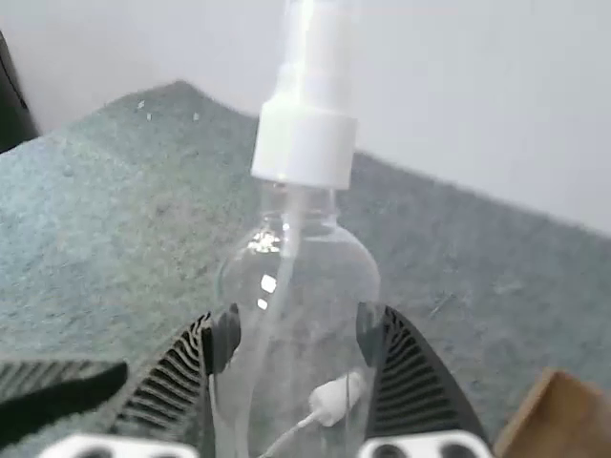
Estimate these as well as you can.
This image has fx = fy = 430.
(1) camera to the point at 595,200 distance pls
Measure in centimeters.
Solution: 41.6 centimeters
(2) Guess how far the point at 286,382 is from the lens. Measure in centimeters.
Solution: 10.6 centimeters
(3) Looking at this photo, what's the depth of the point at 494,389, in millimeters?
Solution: 298 millimeters
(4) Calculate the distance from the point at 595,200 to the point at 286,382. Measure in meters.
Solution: 0.421 meters
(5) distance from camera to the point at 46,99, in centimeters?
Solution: 98.6 centimeters
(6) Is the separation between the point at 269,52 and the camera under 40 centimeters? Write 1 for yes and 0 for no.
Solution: 0
